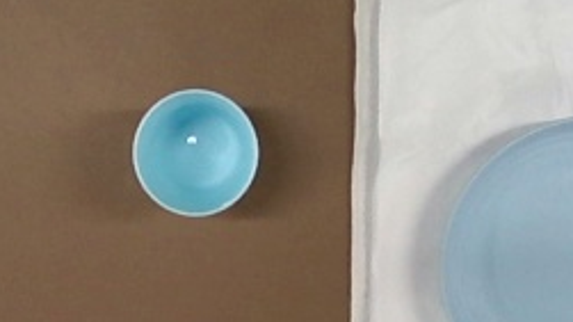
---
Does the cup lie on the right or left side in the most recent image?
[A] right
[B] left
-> [B] left
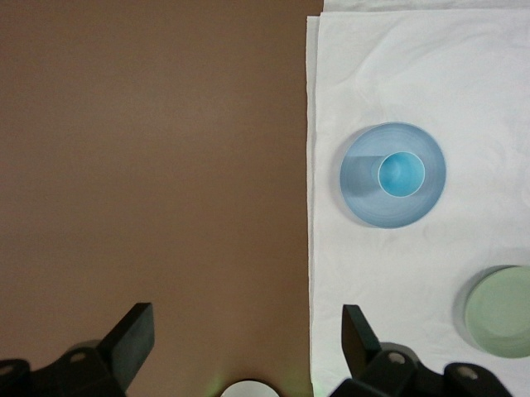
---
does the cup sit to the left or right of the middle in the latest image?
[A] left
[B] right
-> [B] right
